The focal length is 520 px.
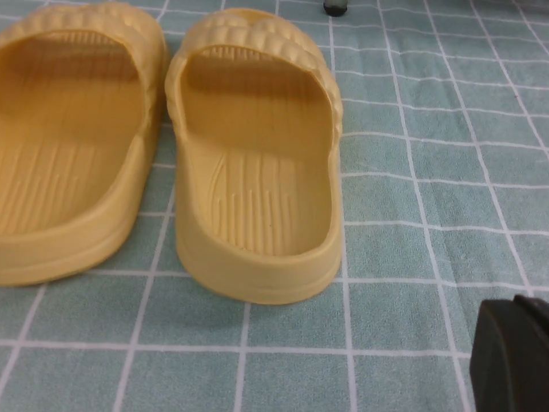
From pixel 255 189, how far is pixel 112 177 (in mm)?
76

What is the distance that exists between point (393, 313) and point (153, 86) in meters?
0.185

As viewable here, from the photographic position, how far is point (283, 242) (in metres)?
0.256

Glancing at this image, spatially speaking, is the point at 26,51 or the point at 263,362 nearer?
the point at 263,362

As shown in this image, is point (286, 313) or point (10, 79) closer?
point (286, 313)

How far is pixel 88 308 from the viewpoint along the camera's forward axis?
0.245 m

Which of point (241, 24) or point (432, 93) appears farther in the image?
point (432, 93)

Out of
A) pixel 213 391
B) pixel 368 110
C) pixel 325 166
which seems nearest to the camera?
pixel 213 391

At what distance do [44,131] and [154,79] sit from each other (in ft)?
0.225

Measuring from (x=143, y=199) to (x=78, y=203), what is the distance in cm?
3.7

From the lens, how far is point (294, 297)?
241 mm

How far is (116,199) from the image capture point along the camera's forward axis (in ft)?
0.844

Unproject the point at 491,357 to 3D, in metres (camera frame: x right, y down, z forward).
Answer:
(0.043, 0.030, 0.099)

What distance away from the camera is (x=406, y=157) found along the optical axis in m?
0.330

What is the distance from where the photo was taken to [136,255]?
26.8cm

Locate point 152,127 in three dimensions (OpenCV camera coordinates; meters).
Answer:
(-0.070, -0.046, 0.306)

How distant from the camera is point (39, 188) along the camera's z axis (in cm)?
27.6

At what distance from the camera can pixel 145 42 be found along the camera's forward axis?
315 millimetres

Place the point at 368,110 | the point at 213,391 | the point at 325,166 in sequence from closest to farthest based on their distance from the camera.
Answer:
the point at 213,391
the point at 325,166
the point at 368,110

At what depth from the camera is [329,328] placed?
24.1cm

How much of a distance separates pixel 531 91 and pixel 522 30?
0.107 m

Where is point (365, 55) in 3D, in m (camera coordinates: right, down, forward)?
(0.074, -0.122, 0.418)

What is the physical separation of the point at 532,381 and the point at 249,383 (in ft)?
0.511
